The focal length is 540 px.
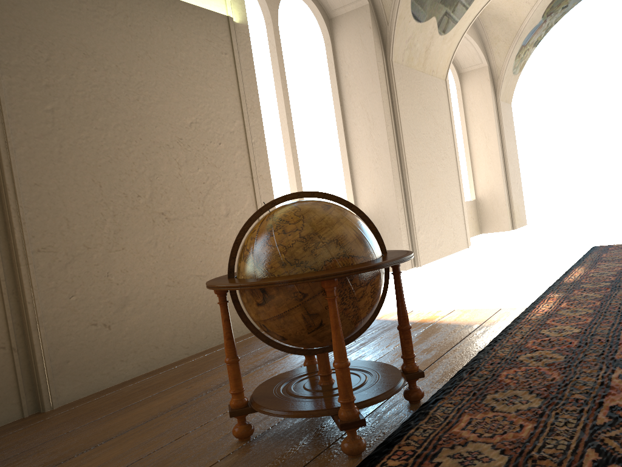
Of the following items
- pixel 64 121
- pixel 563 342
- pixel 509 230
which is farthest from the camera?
pixel 509 230

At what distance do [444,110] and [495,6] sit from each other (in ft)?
15.7

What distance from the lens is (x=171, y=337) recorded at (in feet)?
18.5

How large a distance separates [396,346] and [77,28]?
422cm

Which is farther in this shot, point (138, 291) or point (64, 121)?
point (138, 291)

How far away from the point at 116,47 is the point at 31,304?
2685 mm

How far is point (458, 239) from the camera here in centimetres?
1299

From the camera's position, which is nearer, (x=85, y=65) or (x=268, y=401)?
(x=268, y=401)

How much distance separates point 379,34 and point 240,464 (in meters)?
9.53

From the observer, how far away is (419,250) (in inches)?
433

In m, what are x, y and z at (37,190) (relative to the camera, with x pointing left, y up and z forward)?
(2.35, 0.47, 4.62)

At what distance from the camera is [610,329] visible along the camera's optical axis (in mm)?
4382

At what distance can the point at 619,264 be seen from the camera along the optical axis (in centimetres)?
750

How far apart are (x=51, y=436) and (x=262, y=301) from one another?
2.08 meters

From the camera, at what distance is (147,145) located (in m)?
5.63

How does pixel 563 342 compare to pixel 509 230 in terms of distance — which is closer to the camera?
pixel 563 342

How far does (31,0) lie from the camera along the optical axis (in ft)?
15.6

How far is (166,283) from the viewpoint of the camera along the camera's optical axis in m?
5.66

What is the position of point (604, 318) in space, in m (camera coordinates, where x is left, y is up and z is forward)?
(-2.57, -0.65, 4.72)

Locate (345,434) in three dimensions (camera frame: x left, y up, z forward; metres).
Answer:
(-0.20, -1.10, 3.13)

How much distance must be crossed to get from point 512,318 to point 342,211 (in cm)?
300

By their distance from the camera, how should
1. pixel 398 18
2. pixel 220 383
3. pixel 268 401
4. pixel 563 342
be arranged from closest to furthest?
pixel 268 401, pixel 563 342, pixel 220 383, pixel 398 18

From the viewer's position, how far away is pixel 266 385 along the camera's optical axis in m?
3.51
